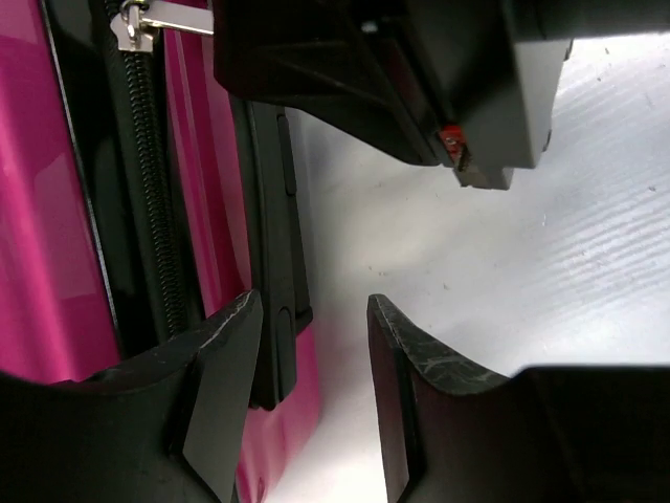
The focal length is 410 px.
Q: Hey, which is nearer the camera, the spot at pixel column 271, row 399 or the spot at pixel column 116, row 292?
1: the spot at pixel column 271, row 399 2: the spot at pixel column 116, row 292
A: 2
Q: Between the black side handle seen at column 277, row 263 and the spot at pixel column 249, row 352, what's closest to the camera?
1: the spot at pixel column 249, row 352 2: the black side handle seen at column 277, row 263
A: 1
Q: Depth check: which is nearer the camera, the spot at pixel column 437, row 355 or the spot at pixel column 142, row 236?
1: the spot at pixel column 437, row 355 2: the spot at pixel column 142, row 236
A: 1
